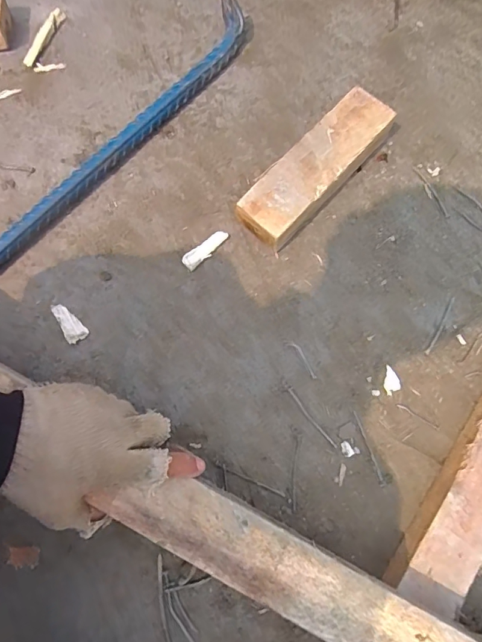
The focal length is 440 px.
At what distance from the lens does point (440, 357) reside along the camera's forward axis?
1.588ft

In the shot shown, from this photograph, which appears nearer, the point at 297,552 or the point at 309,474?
the point at 297,552

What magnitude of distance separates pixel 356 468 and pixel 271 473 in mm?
88

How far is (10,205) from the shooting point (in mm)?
530

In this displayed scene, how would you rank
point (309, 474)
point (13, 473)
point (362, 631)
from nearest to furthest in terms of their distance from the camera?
point (13, 473) → point (362, 631) → point (309, 474)

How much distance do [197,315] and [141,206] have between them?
0.152 metres

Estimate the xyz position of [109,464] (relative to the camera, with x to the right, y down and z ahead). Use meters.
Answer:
(-0.102, 0.111, 0.341)

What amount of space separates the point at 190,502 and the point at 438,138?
0.509 metres

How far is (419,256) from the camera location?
0.512m

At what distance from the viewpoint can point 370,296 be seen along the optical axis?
0.500 meters

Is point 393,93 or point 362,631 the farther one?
point 393,93

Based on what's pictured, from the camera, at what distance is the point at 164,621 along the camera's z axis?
1.406 feet

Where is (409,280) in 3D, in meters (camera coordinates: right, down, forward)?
(0.193, -0.047, 0.504)

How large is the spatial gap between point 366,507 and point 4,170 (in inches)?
22.30

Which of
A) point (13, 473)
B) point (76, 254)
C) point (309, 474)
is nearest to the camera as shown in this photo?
point (13, 473)

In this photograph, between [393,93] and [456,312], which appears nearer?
[456,312]

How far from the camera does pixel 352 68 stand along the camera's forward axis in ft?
1.869

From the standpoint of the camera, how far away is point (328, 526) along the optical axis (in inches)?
17.58

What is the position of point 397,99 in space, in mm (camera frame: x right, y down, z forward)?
(198, -281, 557)

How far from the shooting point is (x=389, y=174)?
0.534 meters

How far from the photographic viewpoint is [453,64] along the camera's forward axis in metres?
0.575

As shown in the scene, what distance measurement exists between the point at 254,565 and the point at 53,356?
29.9 cm

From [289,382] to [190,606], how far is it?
241mm
